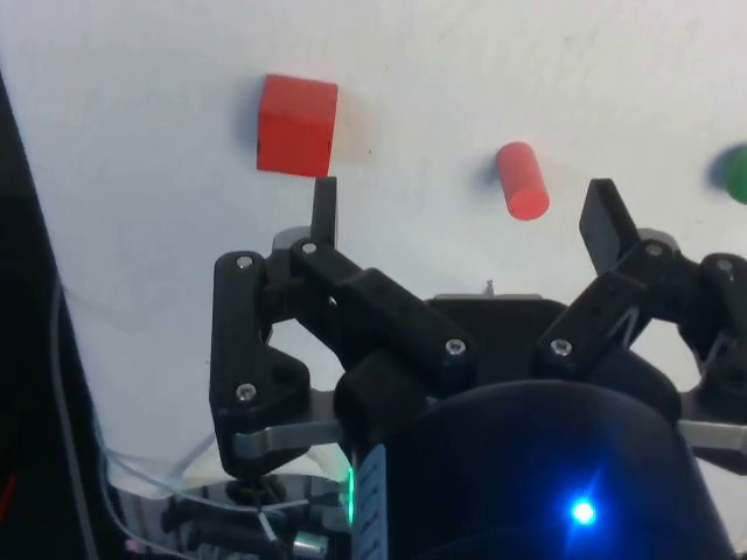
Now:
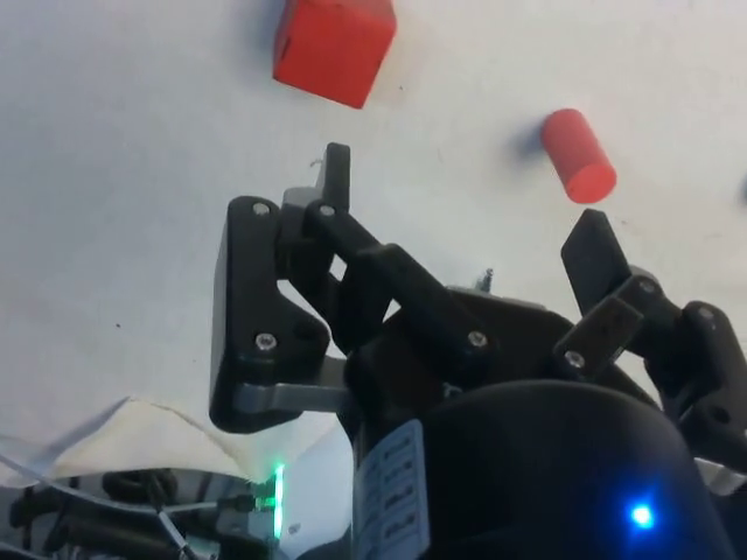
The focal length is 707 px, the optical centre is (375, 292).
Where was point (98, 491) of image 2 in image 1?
[223, 498]
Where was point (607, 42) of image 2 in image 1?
[529, 85]
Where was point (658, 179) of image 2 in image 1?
[618, 183]
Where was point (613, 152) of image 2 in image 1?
[567, 168]
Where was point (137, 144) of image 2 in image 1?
[185, 226]
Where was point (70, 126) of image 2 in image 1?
[137, 222]
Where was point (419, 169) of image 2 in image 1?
[404, 209]
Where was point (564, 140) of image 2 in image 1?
[507, 170]
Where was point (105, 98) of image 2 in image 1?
[156, 198]
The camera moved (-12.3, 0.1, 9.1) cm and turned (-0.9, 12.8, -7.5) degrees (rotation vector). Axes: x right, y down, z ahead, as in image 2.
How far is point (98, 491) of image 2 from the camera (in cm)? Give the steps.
In image 1: (223, 498)
Lens distortion: small
Corrected for the turn = (223, 498) rotated by (0.9, -12.8, 7.5) degrees = (20, 468)
Parallax in x = 20 - 98 = -78 px
Pixels from centre = 20 - 375 = -355 px
Depth = (focal length * move right - pixels from centre * move ahead) / parallax = (707 * (-12.3) - (-355) * 9.1) / (-78) = (-8696.1 - (-3230.5)) / (-78) = -5465.6 / (-78) = 70.1 cm
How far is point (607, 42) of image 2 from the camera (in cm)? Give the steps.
In image 1: (529, 85)
Lens distortion: small
Corrected for the turn = (529, 85) rotated by (0.9, -12.8, 7.5) degrees = (395, 90)
Parallax in x = 395 - 607 = -212 px
Pixels from centre = 395 - 375 = 20 px
Depth = (focal length * move right - pixels from centre * move ahead) / parallax = (707 * (-12.3) - 20 * 9.1) / (-212) = (-8696.1 - 182) / (-212) = -8878.1 / (-212) = 41.9 cm
